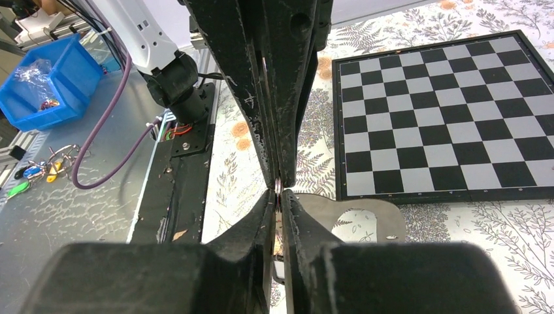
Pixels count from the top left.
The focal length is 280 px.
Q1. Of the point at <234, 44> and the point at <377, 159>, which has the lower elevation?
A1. The point at <377, 159> is lower.

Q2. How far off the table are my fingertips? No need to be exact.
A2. The drop is 24 cm.

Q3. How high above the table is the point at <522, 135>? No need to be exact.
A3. It's 2 cm up.

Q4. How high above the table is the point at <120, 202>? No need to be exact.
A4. Its height is 0 cm.

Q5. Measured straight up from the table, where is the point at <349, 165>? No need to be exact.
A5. Its height is 2 cm.

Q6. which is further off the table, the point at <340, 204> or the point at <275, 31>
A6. The point at <275, 31> is higher.

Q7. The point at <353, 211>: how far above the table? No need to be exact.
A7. It's 0 cm up.

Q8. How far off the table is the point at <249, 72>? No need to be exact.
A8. Its height is 30 cm.

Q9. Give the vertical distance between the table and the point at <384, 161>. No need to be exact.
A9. It's 2 cm up.

